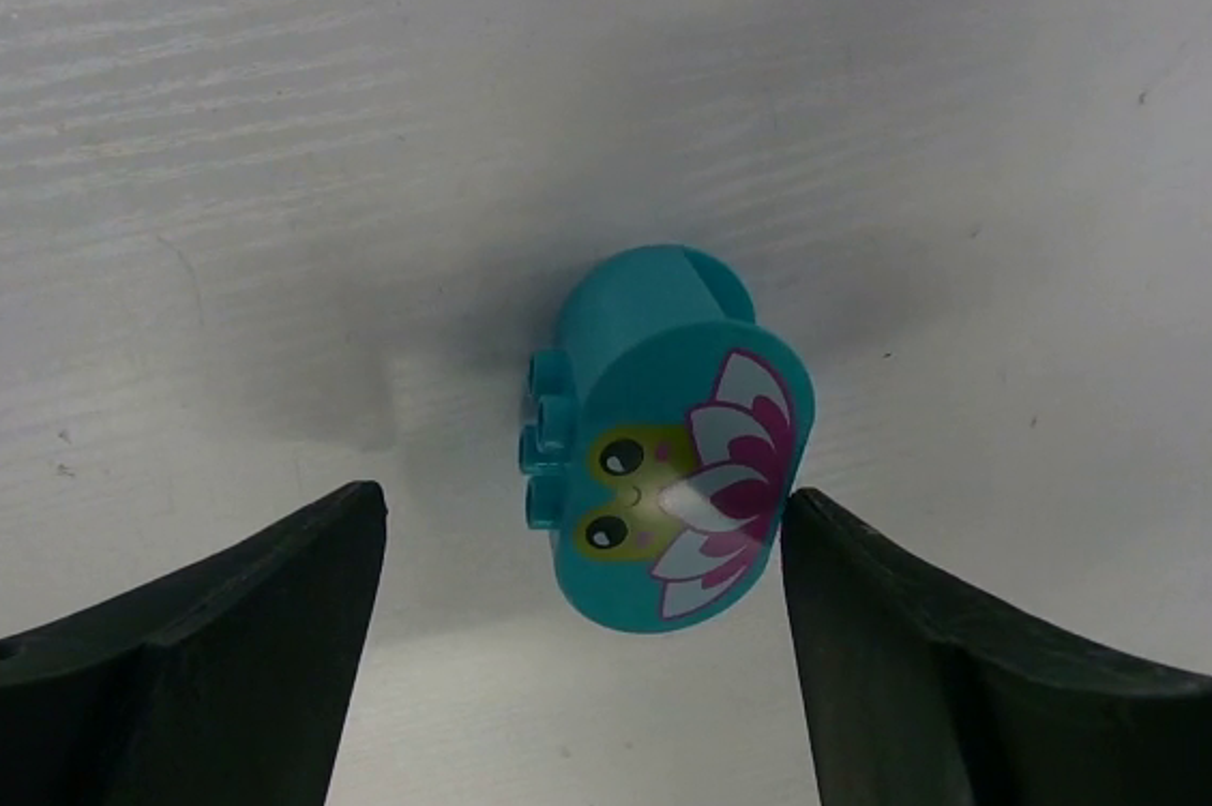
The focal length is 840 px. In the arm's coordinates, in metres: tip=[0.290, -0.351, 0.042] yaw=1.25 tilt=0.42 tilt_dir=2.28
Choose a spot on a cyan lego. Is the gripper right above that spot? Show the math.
Cyan lego: pixel (659, 442)
Spot straight below the gripper: (576, 503)
Error right in the image ≈ 0.010 m
Error up in the image ≈ 0.021 m
Image right, in the arm's axes = (cos(yaw), sin(yaw)) = (cos(1.25), sin(1.25)) = (0.315, 0.949)
Image up, in the arm's axes = (-sin(yaw), cos(yaw)) = (-0.949, 0.315)
Move = error right × image right + error up × image up = 0.010 × (0.315, 0.949) + 0.021 × (-0.949, 0.315) = (-0.017, 0.016) m
Target = tip + move = (0.290, -0.351) + (-0.017, 0.016) = (0.273, -0.335) m
Length of the move = √((-0.017)² + 0.016²) = 0.023 m
Lined up (within 0.02 m)? 0.023 ≥ 0.02, so no
